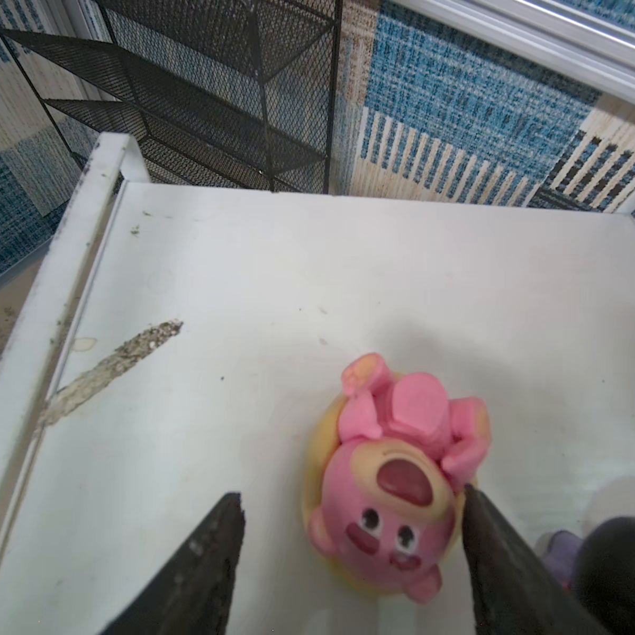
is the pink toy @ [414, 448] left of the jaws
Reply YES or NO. NO
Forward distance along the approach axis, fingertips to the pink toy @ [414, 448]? Close to 0.7 centimetres.
